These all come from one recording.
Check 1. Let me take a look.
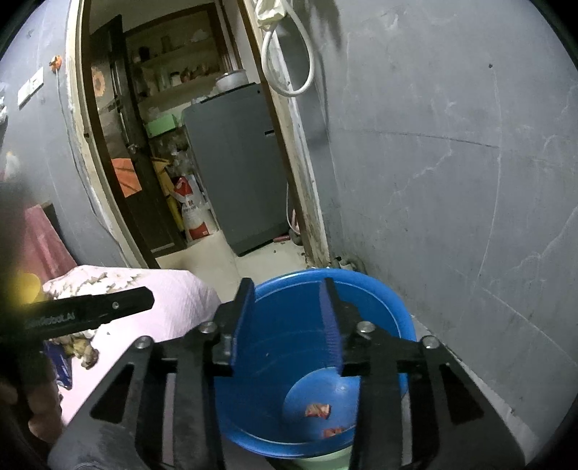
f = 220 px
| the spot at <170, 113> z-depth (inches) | 60.8 |
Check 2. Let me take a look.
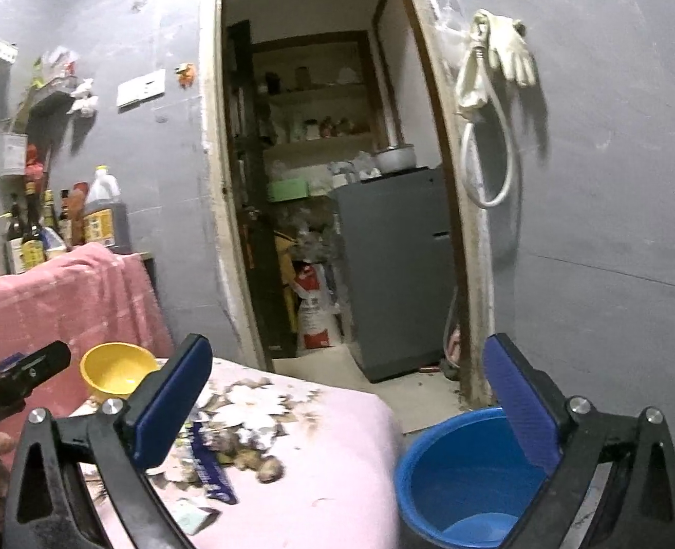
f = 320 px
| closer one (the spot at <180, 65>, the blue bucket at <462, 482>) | blue bucket at <462, 482> |
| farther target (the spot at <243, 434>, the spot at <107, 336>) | spot at <107, 336> |
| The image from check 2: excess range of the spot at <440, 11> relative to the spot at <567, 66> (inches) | 11.1 |
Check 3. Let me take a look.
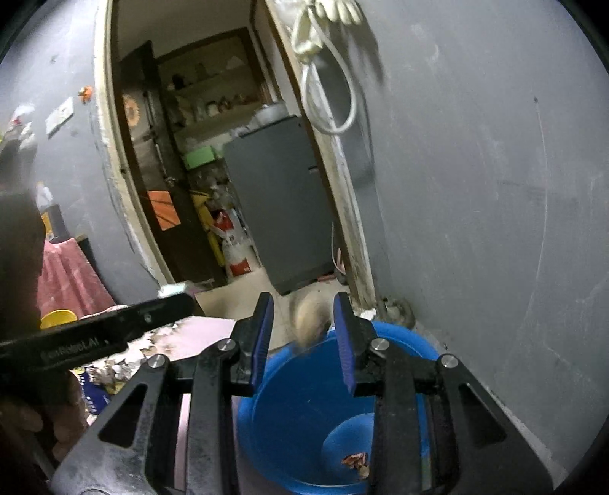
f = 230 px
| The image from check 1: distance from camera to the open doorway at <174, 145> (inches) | 58.1 |
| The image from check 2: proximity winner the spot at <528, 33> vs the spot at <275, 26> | spot at <528, 33> |
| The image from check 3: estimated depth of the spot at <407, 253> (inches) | 28.3 |
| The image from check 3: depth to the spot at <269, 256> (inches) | 46.2 |
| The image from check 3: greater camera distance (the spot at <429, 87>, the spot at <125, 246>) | spot at <125, 246> |
